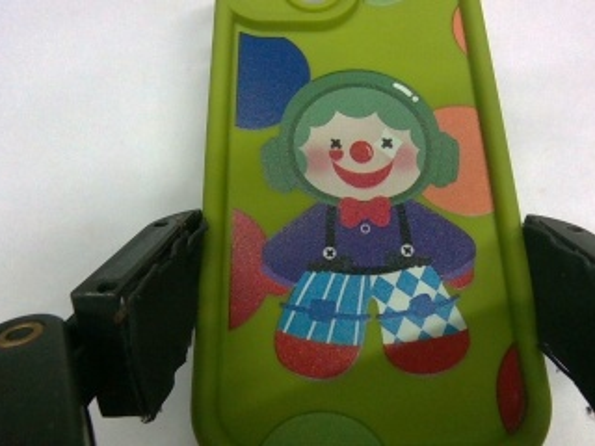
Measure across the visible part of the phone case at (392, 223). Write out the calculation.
Actual size ≈ 6.8 cm
Edge pixels: (211, 223), (519, 223)
Size in the image = 519 − 211 = 308 px
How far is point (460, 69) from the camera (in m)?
0.100
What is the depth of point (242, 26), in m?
0.103
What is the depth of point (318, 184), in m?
0.090
